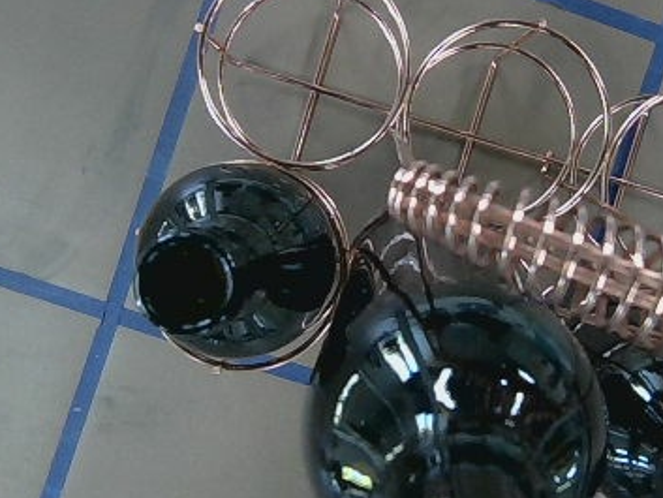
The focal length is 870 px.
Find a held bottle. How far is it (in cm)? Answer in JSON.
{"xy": [459, 388], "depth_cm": 18.4}
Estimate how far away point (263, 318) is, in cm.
29.4
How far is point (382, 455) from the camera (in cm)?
18.2
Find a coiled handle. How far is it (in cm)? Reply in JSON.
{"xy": [626, 280], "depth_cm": 15.0}
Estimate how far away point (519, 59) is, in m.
0.466
